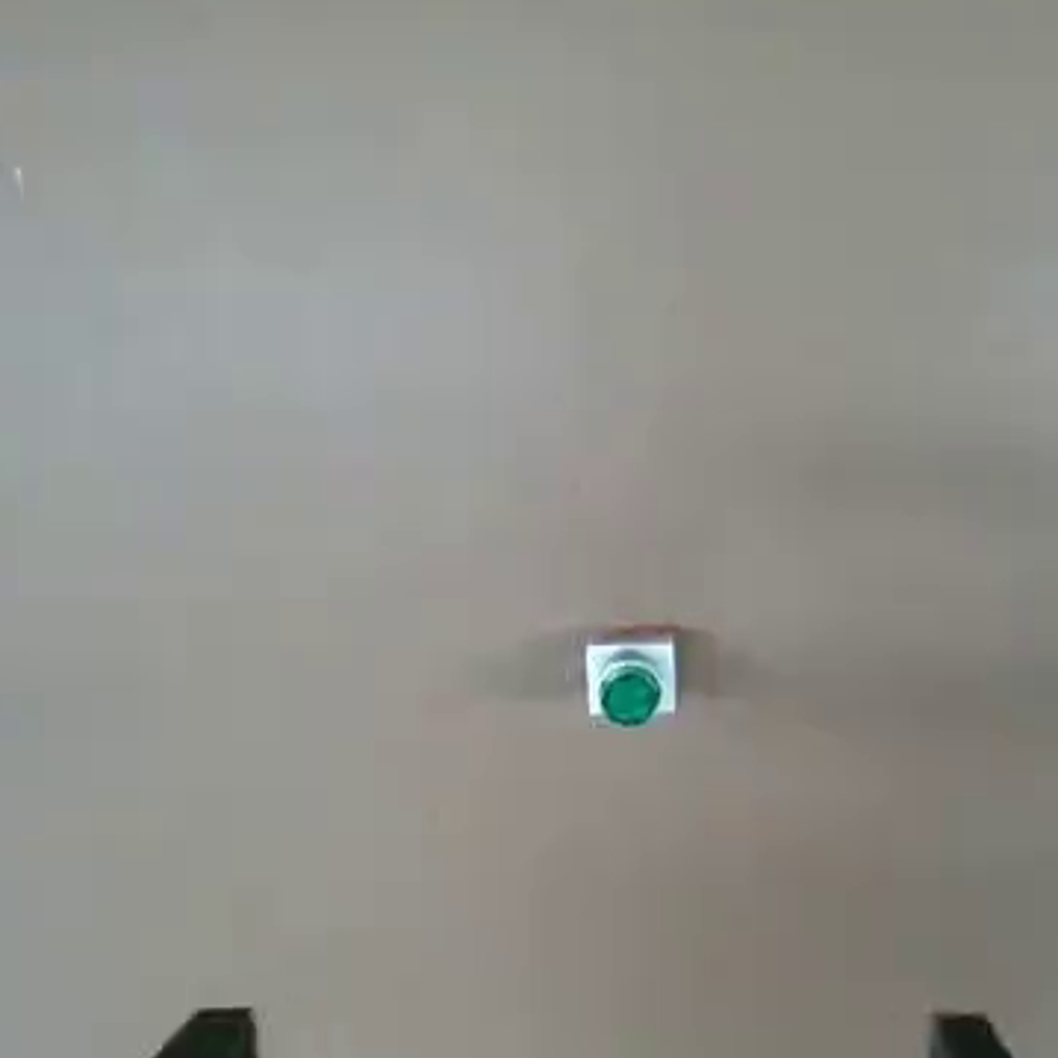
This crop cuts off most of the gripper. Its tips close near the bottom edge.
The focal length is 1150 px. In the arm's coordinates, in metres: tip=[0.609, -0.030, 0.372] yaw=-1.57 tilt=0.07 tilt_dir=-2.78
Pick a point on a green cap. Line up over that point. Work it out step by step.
Green cap: at (635, 691)
Where the gripper would land: (636, 613)
Error right in the picture ≈ 0.000 m
Error up in the picture ≈ -0.022 m
Picture right, in the arm's axes = (cos(yaw), sin(yaw)) = (cos(-1.57), sin(-1.57)) = (0.001, -1.000)
Picture up, in the arm's axes = (-sin(yaw), cos(yaw)) = (1.000, 0.001)
Move = error right × picture right + error up × picture up = 0.000 × (0.001, -1.000) + (-0.022) × (1.000, 0.001) = (-0.022, 0.000) m
New position = tip + move = (0.609, -0.030) + (-0.022, 0.000) = (0.587, -0.030) m
Distance to move = √((-0.022)² + 0.000²) = 0.022 m
Lined up to begin with (within 0.02 m)? 0.022 ≥ 0.02, so no
